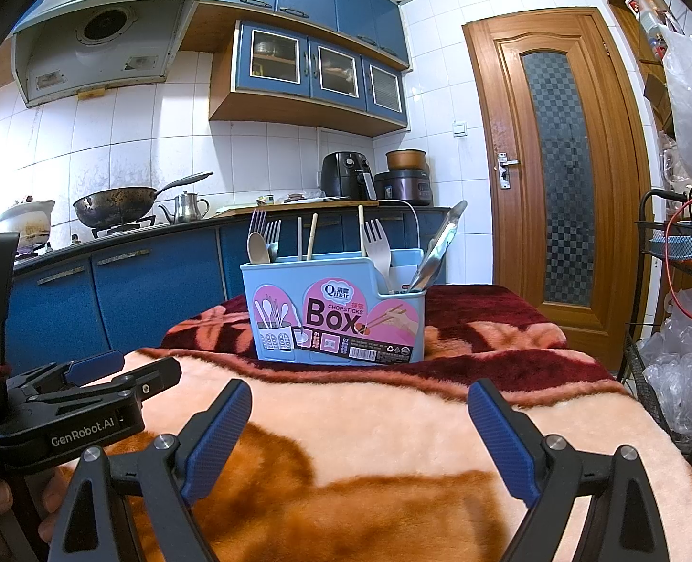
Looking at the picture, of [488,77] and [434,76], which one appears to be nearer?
[488,77]

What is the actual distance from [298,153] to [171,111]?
28.60 inches

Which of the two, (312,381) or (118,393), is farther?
(312,381)

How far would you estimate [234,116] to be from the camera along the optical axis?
1.165 meters

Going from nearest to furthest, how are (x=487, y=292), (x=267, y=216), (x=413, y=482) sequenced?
1. (x=413, y=482)
2. (x=487, y=292)
3. (x=267, y=216)

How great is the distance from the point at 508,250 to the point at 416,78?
1199mm

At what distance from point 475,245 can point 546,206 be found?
1.533 feet

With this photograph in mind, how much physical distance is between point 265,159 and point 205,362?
51.03 inches

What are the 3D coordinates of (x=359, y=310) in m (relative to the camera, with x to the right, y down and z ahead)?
(0.013, 0.027, 0.276)

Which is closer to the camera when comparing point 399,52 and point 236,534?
point 236,534

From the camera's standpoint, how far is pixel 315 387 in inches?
9.64

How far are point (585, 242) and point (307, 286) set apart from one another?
135.7 centimetres

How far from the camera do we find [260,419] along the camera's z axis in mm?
202

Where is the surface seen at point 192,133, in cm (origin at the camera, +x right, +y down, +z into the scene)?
(-70.7, -68.8, 109.2)

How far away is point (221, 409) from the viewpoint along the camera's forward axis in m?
0.085

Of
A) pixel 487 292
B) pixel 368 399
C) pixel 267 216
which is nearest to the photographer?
pixel 368 399

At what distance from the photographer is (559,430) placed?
5.55 inches

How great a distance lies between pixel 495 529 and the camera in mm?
87

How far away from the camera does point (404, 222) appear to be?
1328mm

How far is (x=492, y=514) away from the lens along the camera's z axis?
0.097 metres

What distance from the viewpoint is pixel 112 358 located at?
0.176 meters

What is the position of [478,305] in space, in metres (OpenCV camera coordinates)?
(0.208, 0.036, 0.427)

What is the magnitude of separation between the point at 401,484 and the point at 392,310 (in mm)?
164
